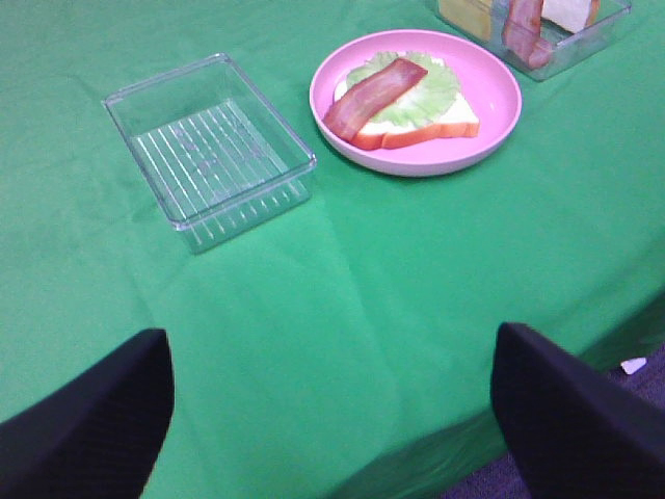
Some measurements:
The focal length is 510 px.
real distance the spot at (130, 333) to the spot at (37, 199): 185 millimeters
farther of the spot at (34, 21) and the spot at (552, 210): the spot at (34, 21)
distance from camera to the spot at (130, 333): 399 millimeters
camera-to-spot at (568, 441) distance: 89 millimeters
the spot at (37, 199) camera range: 487 millimeters
